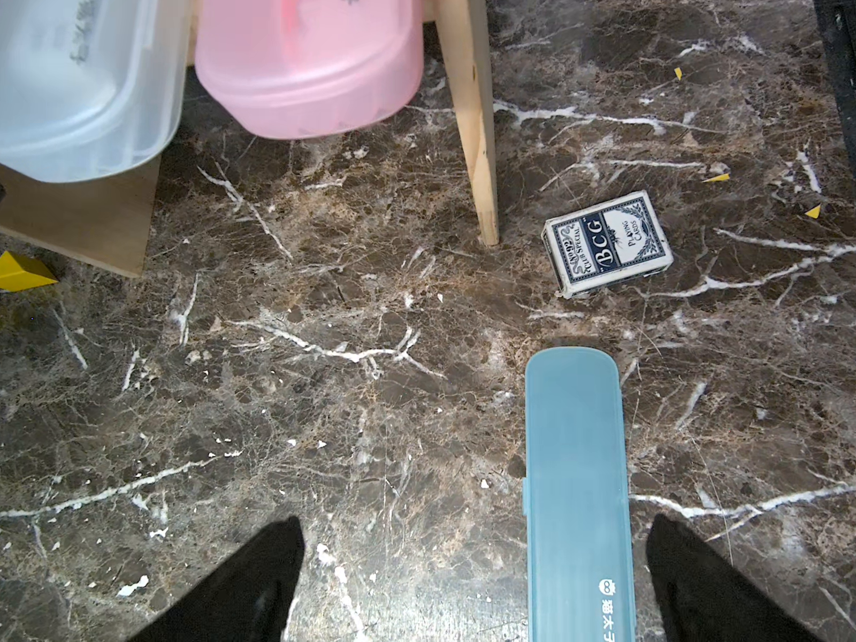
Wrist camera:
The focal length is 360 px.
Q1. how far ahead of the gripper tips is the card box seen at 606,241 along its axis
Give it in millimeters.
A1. 244

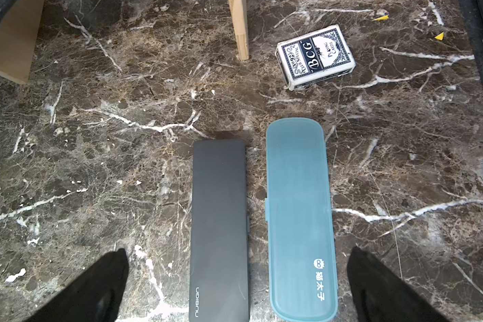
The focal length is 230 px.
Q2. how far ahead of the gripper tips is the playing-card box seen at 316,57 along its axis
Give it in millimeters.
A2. 265

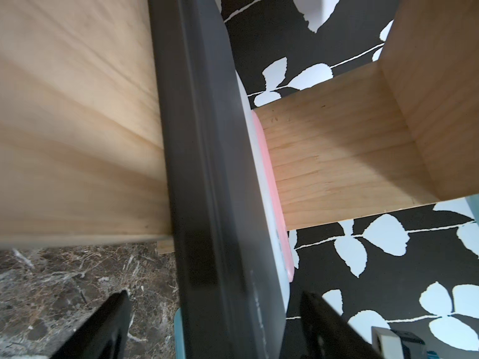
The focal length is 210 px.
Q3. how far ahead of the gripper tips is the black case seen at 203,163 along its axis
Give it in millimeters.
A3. 7

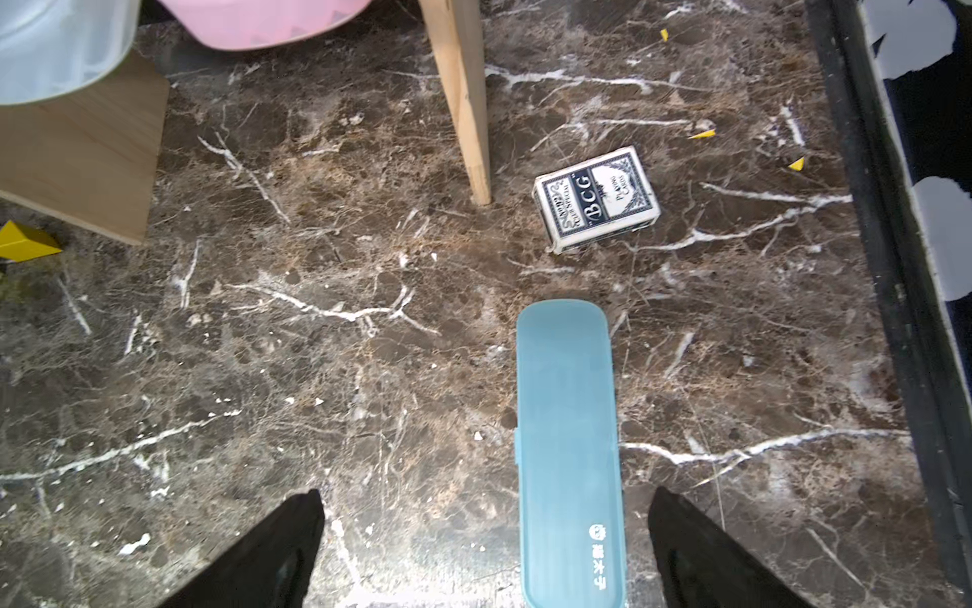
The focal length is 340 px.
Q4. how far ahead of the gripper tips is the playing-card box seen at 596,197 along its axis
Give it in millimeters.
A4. 243

